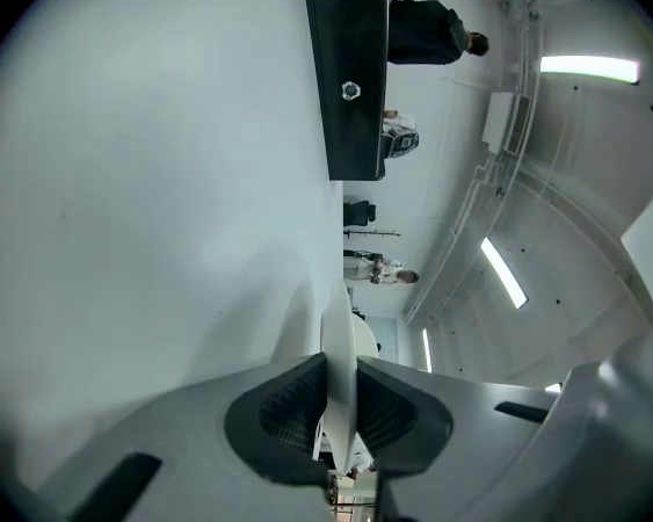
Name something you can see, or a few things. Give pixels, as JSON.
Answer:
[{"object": "black box", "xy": [354, 80]}]

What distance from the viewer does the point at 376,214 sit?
11.291 ft

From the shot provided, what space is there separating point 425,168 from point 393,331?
4.859 meters

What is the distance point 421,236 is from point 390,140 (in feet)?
8.718

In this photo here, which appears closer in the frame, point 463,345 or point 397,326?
point 463,345

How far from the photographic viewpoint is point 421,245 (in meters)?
3.728

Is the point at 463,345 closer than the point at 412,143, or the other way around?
the point at 412,143

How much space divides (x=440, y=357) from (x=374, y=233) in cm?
411.6

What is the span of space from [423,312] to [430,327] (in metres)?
0.566

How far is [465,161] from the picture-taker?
237.4cm

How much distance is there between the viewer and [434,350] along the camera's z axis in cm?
453.7

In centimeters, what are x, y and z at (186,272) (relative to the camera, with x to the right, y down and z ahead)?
(-4.0, 0.3, 4.3)

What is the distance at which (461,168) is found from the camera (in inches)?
97.61

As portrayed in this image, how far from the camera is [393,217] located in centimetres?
341.8

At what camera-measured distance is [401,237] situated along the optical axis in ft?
12.077

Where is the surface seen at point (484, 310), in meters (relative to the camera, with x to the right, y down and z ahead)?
(3.237, 0.985, 2.762)

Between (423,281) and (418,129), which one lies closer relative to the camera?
(418,129)

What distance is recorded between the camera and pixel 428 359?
3.780m
